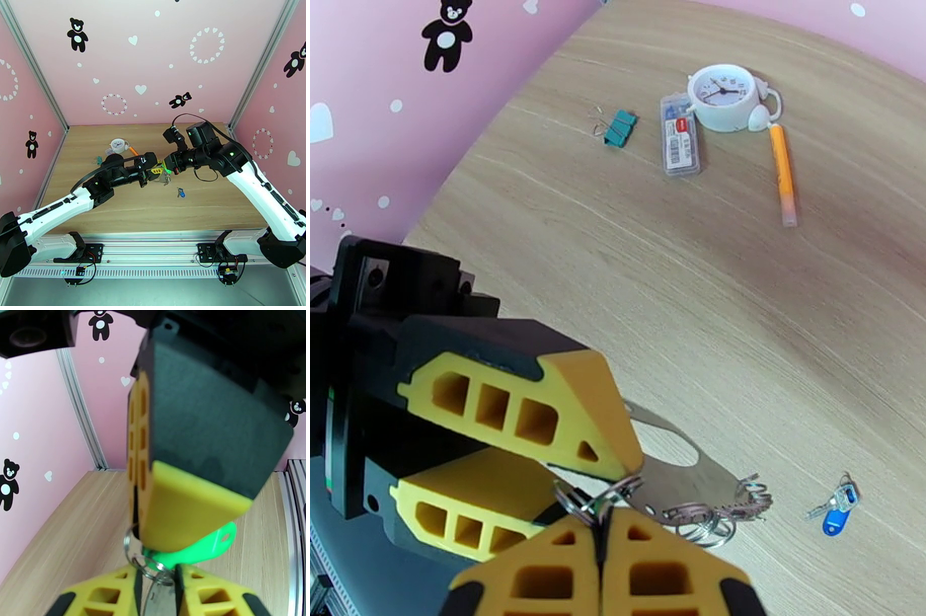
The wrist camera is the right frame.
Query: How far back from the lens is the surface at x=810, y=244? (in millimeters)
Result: 401
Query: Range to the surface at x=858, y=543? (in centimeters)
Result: 29.5
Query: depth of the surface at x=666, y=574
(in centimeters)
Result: 6.8
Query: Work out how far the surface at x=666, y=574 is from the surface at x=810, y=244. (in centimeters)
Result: 39.9
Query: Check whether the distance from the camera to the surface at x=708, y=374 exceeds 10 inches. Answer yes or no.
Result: yes
